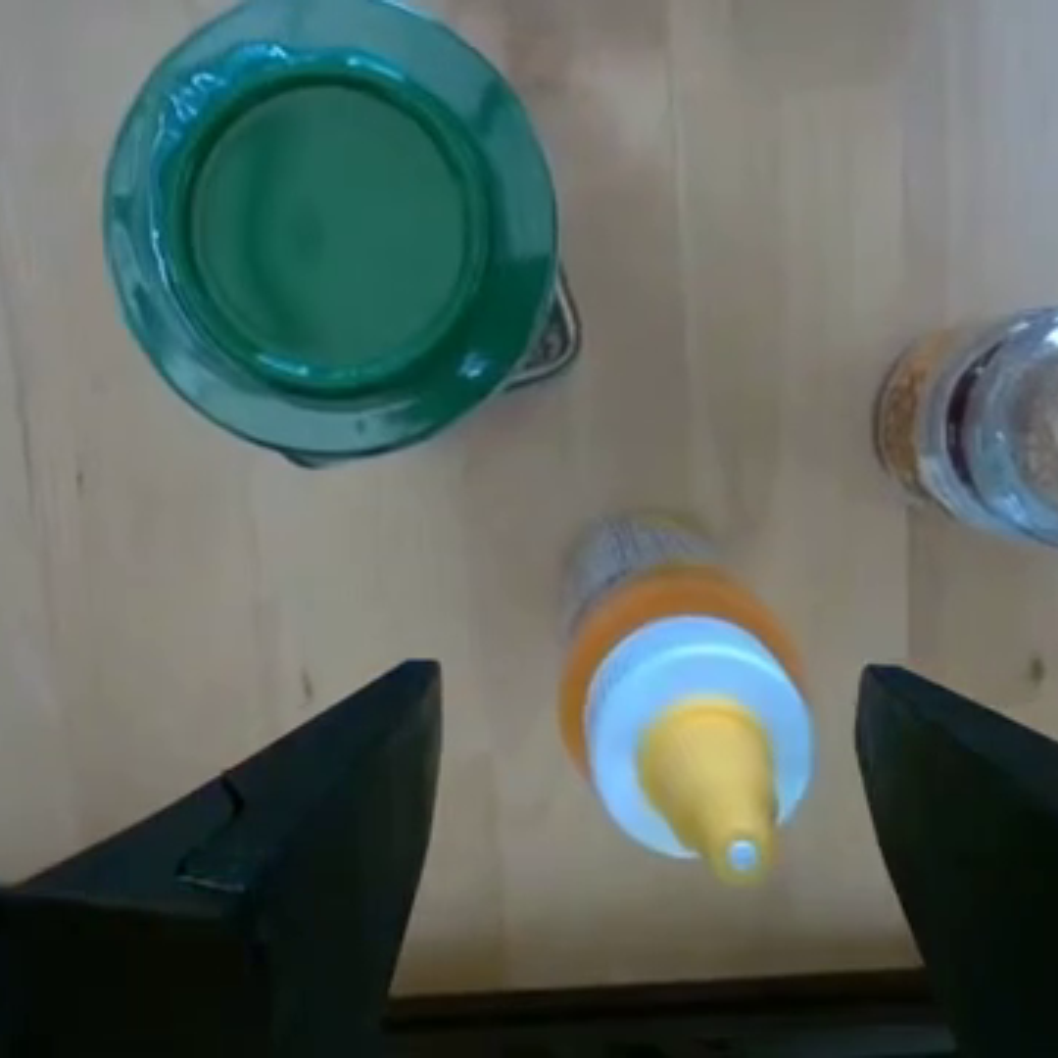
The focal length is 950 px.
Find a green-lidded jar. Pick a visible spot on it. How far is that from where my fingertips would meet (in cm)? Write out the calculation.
Where the fingertips would meet: at (646, 704), depth ≈ 11.0 cm
Green-lidded jar: at (330, 192), depth ≈ 9.1 cm
Forward = object depth - fingertip depth = 9.1 - 11.0 = -1.9 cm
Right of the fingertips ≈ -3.2 cm
Down from the fingertips ≈ -5.2 cm
Total distance = √(forward² + right² + down²) = √((-1.9)² + (-3.2)² + (-5.2)²) = 6.4 cm
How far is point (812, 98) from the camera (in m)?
0.19
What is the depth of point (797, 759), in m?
0.11
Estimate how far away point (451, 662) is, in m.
0.21
